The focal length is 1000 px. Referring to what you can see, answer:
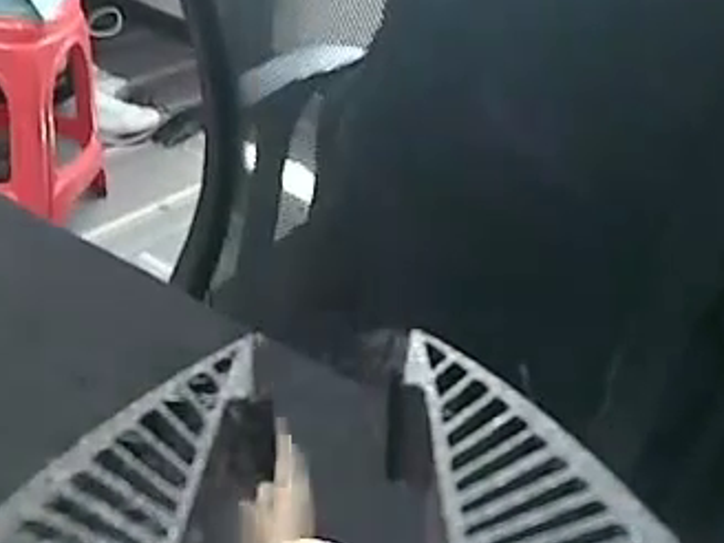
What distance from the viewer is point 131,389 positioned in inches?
17.62

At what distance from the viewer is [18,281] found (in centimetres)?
49.8

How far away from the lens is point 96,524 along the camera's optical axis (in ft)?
0.314

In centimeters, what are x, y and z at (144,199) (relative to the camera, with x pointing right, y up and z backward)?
(-33.0, 10.9, -151.3)

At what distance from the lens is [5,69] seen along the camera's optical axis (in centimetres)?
120.7

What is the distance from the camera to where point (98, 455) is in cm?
10.4

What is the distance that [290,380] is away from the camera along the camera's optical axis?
0.465m

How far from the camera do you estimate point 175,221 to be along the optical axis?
1.482 meters

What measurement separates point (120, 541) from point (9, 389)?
1.214 ft

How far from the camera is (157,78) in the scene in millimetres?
1862

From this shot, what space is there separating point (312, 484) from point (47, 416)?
11.6 cm

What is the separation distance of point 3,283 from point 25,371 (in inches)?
2.61

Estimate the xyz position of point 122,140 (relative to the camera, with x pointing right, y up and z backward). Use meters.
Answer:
(-0.399, 0.218, -1.650)

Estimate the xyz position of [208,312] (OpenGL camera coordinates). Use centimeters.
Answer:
(-7.5, -2.0, -49.4)

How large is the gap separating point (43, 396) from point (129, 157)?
121.4 centimetres

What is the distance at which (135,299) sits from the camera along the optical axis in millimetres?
497
